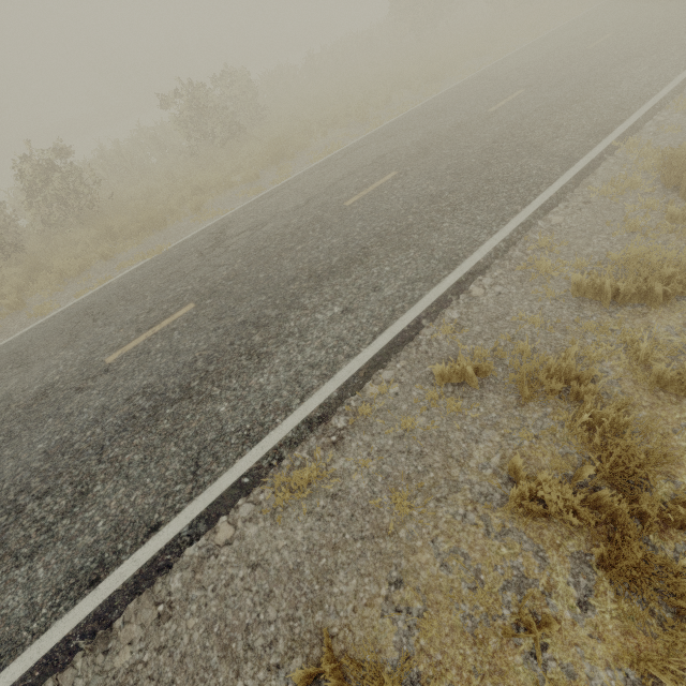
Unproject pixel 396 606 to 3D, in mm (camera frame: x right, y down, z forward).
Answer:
(450, 2233, 2910)

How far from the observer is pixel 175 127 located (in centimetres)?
1459

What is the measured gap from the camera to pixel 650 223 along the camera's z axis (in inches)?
213

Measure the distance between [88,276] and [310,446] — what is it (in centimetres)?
925

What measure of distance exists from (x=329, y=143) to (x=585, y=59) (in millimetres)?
8729

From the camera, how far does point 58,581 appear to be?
141 inches

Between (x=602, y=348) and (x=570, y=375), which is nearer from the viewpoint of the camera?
(x=570, y=375)

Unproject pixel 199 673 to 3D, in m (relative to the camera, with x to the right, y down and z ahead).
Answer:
(-1.22, 2.82, 2.92)

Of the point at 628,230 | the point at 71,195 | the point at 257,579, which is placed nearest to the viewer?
the point at 257,579

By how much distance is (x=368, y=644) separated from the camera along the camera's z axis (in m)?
2.79

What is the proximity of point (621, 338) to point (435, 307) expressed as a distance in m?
2.26

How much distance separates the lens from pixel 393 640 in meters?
2.76

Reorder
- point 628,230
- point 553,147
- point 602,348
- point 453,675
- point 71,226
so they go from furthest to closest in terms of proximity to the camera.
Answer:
point 71,226
point 553,147
point 628,230
point 602,348
point 453,675

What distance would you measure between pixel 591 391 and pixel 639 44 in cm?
1413

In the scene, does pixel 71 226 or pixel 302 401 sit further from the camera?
pixel 71 226

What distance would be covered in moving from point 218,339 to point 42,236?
38.6 feet

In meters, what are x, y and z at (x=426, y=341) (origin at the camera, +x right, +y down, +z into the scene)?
(1.18, -0.02, 4.86)

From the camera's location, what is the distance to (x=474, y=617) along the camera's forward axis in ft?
8.98

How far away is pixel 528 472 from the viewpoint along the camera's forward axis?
337cm

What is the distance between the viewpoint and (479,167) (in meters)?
7.69

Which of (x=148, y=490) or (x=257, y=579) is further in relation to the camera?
(x=148, y=490)
